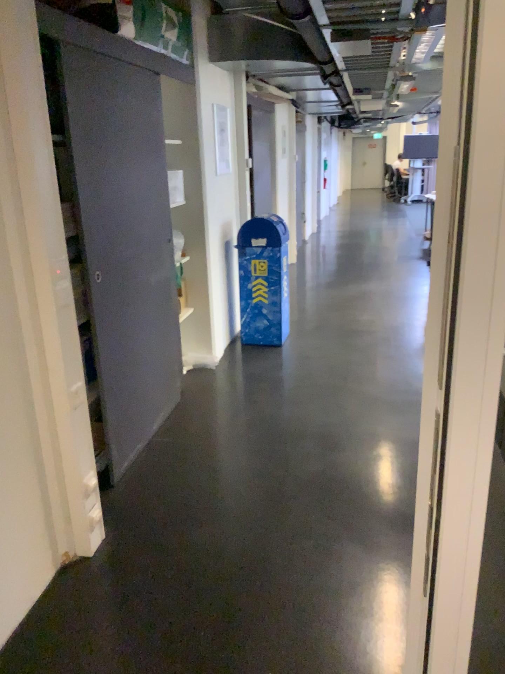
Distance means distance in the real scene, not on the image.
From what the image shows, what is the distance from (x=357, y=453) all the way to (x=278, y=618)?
1206 millimetres

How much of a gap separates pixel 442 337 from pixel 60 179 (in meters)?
1.66

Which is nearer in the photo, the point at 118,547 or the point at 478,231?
the point at 478,231

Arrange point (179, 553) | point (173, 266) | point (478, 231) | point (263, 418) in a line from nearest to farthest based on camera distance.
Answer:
point (478, 231) < point (179, 553) < point (263, 418) < point (173, 266)

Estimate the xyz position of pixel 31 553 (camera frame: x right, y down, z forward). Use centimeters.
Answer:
(-80, 81, 204)

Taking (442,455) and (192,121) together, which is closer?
(442,455)

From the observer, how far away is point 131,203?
2908 millimetres

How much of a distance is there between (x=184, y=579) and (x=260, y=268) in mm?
2855

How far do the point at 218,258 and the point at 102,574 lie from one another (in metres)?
2.85

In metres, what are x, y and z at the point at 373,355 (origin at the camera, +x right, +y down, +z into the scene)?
(0.97, 0.20, 4.46)

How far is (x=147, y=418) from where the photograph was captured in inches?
126

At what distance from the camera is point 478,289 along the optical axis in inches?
27.6

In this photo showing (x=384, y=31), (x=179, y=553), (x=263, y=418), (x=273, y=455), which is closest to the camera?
(x=179, y=553)

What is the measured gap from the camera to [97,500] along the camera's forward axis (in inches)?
92.4

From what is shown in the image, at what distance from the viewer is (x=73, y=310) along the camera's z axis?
2162 mm

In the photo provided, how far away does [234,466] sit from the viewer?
2949 mm

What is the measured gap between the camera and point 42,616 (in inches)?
79.6

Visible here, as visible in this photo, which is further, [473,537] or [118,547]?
[118,547]

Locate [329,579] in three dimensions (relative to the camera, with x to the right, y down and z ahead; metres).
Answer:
(0.29, 0.95, 2.15)

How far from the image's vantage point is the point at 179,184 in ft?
12.9

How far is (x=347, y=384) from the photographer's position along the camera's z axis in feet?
12.9

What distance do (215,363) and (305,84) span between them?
2510 mm

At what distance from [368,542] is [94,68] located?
2359mm
